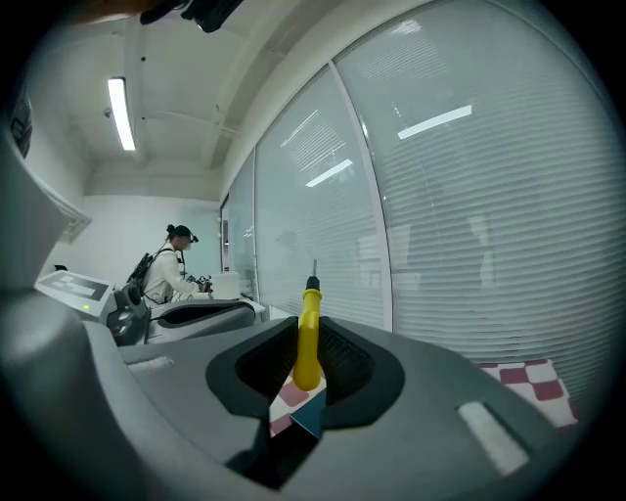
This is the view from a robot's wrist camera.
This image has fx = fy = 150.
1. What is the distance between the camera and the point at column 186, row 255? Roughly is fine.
~218 centimetres
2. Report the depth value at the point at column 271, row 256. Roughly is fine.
~101 centimetres
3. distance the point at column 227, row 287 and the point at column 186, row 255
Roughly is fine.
~185 centimetres
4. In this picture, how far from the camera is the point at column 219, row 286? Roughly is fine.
~112 centimetres
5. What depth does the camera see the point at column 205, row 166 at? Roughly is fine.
~246 centimetres
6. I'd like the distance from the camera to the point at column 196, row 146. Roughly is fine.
~198 centimetres
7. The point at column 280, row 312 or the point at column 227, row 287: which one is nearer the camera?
The point at column 280, row 312
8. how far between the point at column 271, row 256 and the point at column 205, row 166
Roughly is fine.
~299 centimetres
